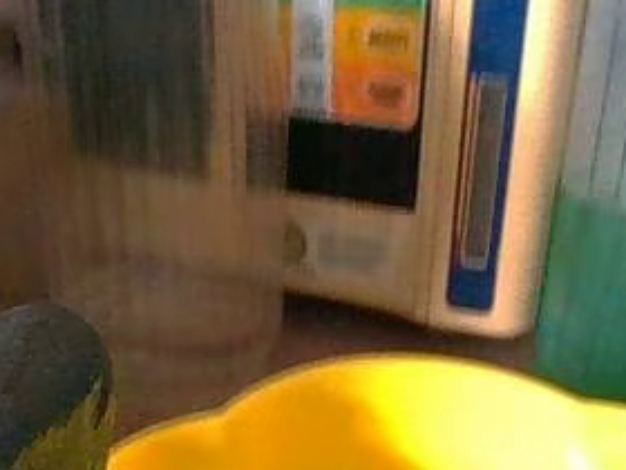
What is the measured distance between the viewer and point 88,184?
1.102 feet

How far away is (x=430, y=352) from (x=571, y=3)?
142mm

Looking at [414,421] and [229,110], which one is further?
[229,110]

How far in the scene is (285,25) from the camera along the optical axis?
0.341m

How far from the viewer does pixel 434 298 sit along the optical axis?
1.161 feet

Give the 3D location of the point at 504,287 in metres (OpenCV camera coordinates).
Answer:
(0.073, 0.021, 0.342)

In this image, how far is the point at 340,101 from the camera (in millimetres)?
342

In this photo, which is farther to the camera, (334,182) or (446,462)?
(334,182)

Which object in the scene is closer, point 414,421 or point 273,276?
point 414,421

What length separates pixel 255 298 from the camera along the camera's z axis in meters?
0.357

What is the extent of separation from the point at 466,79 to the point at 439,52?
13 millimetres

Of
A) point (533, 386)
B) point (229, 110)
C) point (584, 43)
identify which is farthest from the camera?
point (229, 110)

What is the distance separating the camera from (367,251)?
0.357 m

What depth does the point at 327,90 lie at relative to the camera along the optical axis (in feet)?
1.123

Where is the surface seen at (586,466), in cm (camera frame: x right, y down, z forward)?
(7.0, 5.9, 22.2)

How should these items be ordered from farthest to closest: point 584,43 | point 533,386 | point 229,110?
point 229,110, point 584,43, point 533,386

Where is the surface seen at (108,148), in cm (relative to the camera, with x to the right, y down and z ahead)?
(-7.4, -3.1, 33.4)

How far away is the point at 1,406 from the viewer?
0.078 meters

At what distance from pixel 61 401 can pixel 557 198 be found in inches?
10.63

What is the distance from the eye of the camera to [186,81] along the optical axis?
0.335 metres

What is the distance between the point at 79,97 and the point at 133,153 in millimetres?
29

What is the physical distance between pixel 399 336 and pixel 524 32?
5.13 inches
